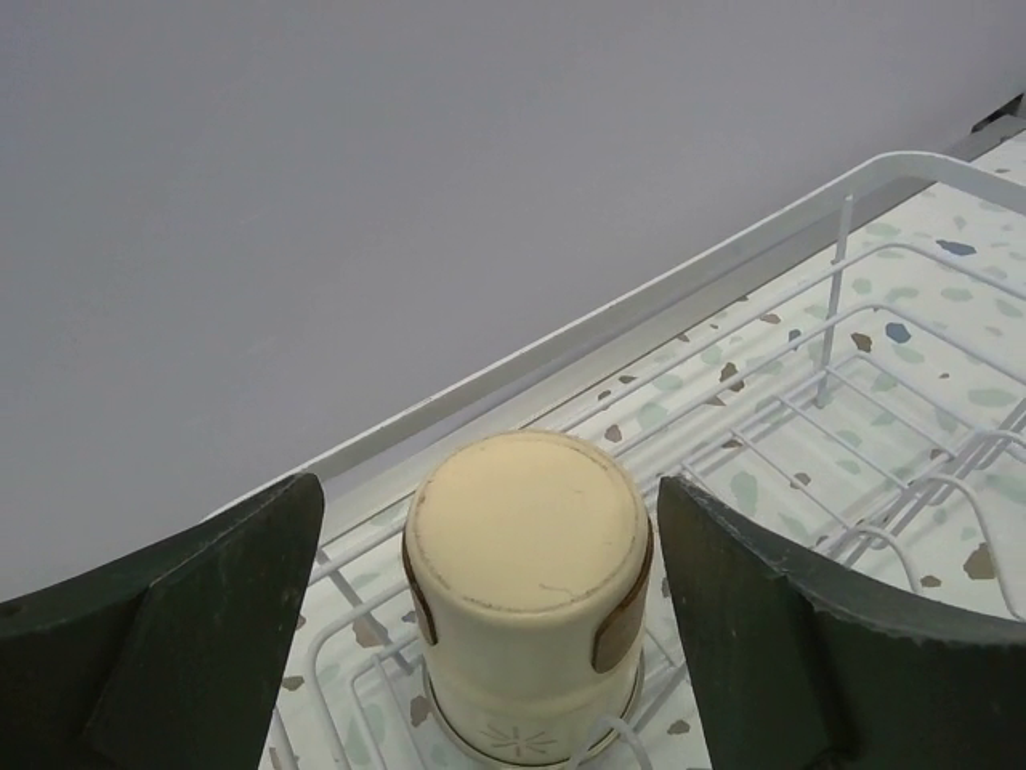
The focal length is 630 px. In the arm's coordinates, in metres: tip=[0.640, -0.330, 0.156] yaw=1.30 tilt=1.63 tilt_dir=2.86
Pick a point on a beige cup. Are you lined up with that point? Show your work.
Beige cup: pixel (528, 586)
Where the gripper would land if lowered vertically: (501, 532)
Gap right in the image ≈ 0.007 m
Gap up in the image ≈ -0.015 m
Image right, in the arm's axes = (cos(yaw), sin(yaw)) = (cos(1.30), sin(1.30)) = (0.267, 0.964)
Image up, in the arm's axes = (-sin(yaw), cos(yaw)) = (-0.964, 0.267)
Move = gap right · image right + gap up · image up = 0.007 · (0.267, 0.964) + (-0.015) · (-0.964, 0.267) = (0.016, 0.003) m
Goal = tip + move = (0.640, -0.330) + (0.016, 0.003) = (0.656, -0.327) m
Distance to move = √(0.016² + 0.003²) = 0.016 m
Lined up (within 0.02 m)? 0.016 < 0.02, so yes
